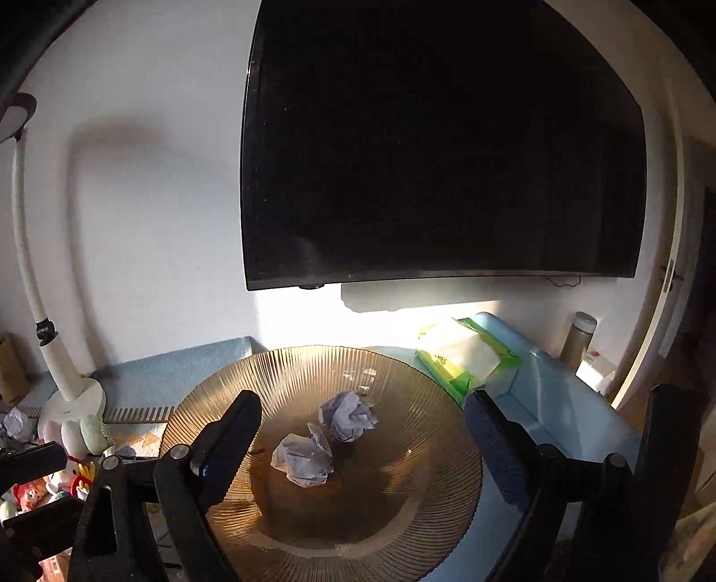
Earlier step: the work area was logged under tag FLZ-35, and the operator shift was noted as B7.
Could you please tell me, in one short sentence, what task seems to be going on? A two-armed robot seems to be about to handle the items on the table.
how far is it the ribbed brown bowl near (x=403, y=493) to the surface at (x=145, y=180) Approx. 44.8 centimetres.
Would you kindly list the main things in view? Black screen, ribbed bowl, crumpled paper, green packet, blue bin, white lamp, bottle, robot grippers
Does the camera see the surface at (x=434, y=336) from a shorter distance than the surface at (x=413, y=183)? Write 1 for yes and 0 for no. 0
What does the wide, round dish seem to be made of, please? Tinted glass or clear plastic
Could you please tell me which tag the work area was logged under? FLZ-35
Calculate the distance from the surface at (x=403, y=490) to the surface at (x=164, y=333). Approx. 36.7 centimetres.
